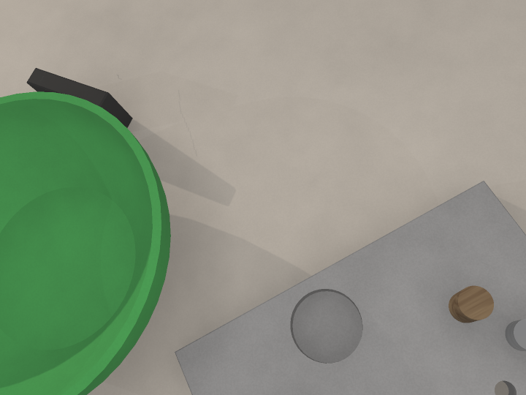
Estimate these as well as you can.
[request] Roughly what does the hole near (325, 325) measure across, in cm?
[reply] Approximately 3cm
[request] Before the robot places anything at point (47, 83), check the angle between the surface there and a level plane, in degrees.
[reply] Approximately 0 degrees
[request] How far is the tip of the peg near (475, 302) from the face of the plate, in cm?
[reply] Approximately 2cm
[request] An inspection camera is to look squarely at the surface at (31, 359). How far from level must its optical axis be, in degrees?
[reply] Approximately 54 degrees
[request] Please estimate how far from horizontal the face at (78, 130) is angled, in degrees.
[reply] Approximately 61 degrees
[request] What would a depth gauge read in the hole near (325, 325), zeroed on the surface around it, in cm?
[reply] Approximately 1cm
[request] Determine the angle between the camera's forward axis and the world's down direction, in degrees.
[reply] Approximately 21 degrees
